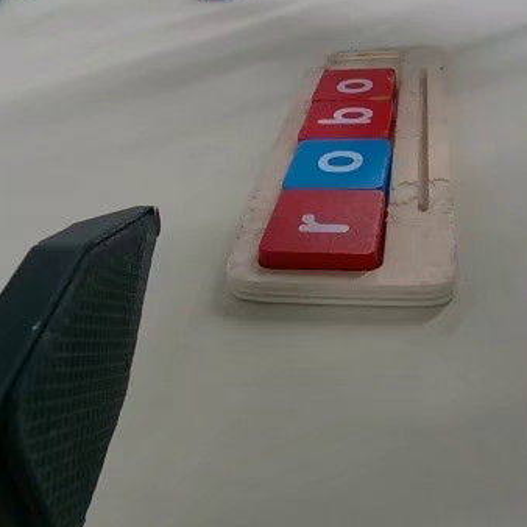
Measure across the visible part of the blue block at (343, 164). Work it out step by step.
True span ≈ 3.3 cm
Endpoints: (290, 164), (390, 164)
Span in pixels = 390 − 290 = 100 px
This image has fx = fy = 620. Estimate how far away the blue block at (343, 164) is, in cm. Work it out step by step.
Depth = focal length × true span ÷ span in pixels = 620 × 3.3 ÷ 100 = 20.5 cm
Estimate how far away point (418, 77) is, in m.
0.264
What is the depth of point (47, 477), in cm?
6.2
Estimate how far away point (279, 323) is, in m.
0.161
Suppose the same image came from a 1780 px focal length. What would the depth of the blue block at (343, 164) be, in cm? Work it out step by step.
Depth = focal length × true span ÷ span in pixels = 1780 × 3.3 ÷ 100 = 58.7 cm
